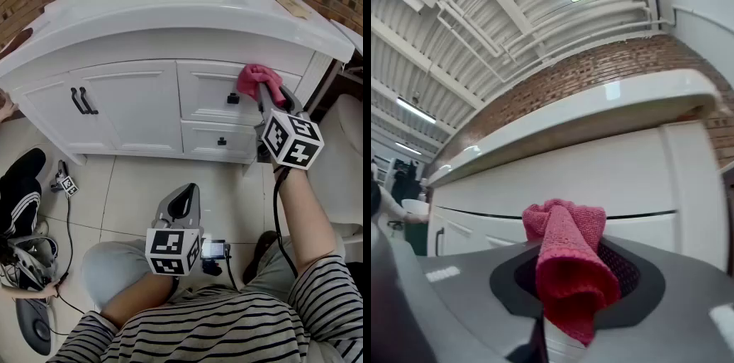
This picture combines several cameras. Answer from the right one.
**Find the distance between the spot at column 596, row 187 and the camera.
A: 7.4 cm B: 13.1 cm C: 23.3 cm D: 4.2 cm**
B

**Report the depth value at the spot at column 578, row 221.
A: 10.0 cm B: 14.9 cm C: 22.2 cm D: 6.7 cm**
A

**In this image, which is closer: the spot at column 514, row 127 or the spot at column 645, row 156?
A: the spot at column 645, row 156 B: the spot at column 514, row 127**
A

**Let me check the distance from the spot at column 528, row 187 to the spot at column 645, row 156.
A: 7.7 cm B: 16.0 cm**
B

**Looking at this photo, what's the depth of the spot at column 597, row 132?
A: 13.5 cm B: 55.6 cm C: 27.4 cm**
A

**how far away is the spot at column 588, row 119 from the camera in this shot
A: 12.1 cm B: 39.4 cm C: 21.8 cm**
A

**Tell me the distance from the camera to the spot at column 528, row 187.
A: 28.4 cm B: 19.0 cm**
B

